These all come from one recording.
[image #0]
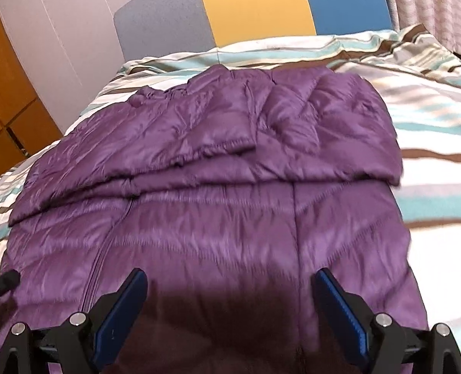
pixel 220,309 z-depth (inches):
4.4
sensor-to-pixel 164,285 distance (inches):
5.0
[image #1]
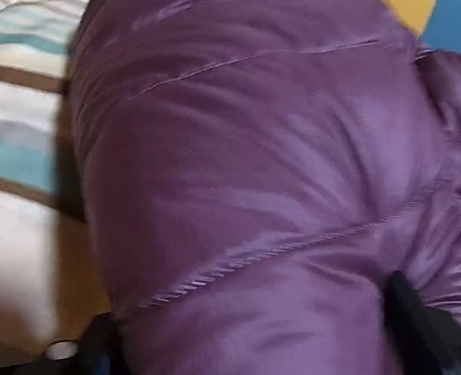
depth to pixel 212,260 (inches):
3.1
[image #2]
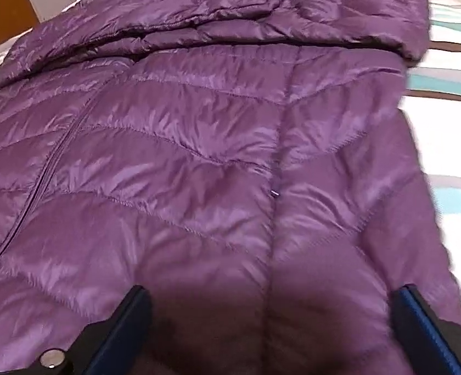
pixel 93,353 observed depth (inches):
3.1
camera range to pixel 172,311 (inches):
4.6
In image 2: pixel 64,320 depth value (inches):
4.6
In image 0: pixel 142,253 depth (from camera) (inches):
5.7
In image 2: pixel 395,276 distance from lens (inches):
4.5
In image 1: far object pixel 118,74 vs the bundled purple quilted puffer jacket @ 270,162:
pixel 118,74
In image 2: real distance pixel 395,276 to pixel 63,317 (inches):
5.3
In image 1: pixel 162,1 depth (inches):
5.7
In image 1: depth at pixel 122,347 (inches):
3.3
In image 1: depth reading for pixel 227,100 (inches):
4.1
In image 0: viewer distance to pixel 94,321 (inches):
2.6
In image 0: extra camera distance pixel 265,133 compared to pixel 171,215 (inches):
2.1
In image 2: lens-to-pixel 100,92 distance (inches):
9.3
